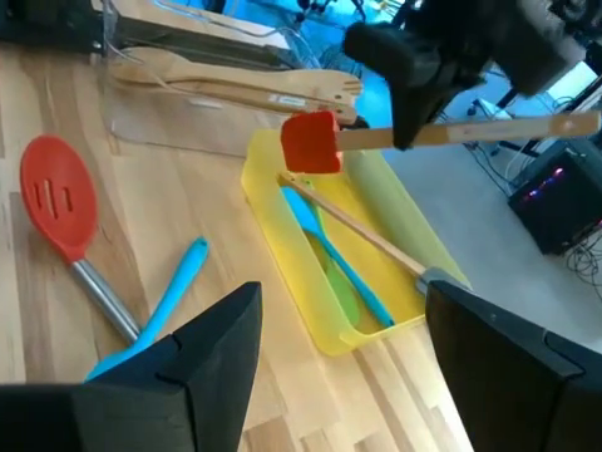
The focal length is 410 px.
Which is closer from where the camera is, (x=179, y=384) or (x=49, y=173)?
(x=179, y=384)

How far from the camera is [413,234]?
0.507 meters

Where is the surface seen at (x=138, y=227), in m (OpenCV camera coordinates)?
(-0.154, 0.002, 0.389)

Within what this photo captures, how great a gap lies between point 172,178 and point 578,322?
8.901 feet

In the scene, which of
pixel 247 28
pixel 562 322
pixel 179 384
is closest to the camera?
pixel 179 384

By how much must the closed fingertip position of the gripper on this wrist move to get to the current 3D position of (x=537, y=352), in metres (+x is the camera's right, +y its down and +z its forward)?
(0.025, 0.002, -0.043)

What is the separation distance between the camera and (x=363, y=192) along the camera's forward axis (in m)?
0.563

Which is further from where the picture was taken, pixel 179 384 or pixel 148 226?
pixel 148 226

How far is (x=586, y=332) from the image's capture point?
233.7 centimetres

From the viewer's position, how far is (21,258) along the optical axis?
1.068ft

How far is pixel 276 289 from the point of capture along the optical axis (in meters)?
0.416

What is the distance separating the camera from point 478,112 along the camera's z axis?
11.657 ft

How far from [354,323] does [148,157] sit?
286mm

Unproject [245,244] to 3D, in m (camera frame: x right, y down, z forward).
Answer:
(-0.059, 0.019, 0.435)

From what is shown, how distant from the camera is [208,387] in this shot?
0.066 meters

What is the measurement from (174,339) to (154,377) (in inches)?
0.52

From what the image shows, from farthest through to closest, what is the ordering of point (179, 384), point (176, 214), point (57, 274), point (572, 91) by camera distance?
point (572, 91) → point (176, 214) → point (57, 274) → point (179, 384)

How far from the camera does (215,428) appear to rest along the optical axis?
0.069 metres

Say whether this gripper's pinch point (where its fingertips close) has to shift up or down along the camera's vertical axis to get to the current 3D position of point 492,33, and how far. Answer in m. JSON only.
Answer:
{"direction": "up", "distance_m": 0.144}

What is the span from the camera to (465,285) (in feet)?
1.452

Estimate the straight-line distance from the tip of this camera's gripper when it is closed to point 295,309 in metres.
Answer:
0.309

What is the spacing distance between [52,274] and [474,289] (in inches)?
84.24

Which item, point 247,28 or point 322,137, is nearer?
point 322,137

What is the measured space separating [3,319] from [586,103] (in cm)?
362.8

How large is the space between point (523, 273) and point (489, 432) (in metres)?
2.718

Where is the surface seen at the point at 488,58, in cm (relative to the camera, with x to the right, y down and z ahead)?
(12.7, -11.3, 27.0)

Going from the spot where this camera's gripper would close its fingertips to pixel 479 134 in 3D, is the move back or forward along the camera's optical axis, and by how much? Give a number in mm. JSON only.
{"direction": "forward", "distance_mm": 186}
